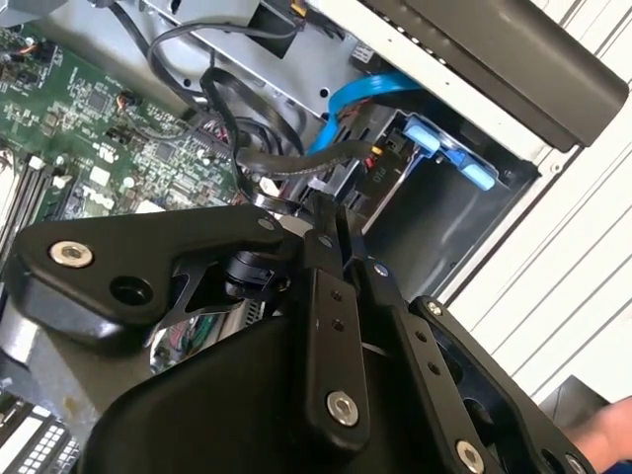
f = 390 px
depth to pixel x=48, y=404: 6.9 cm.
depth to pixel x=526, y=423: 8.6 cm.
depth to pixel x=528, y=183: 17.4 cm.
depth to pixel x=471, y=248: 19.1 cm.
